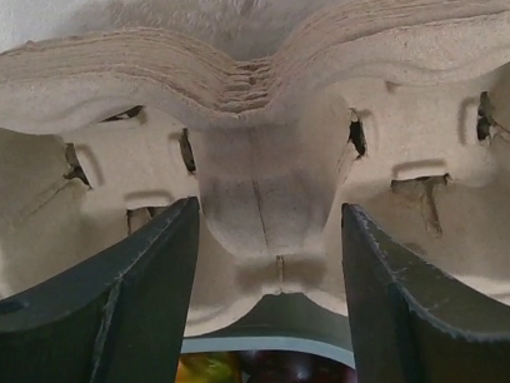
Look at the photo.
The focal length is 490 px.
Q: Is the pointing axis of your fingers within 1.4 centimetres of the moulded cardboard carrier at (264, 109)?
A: no
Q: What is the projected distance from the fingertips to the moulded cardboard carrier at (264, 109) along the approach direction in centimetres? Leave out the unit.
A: 1
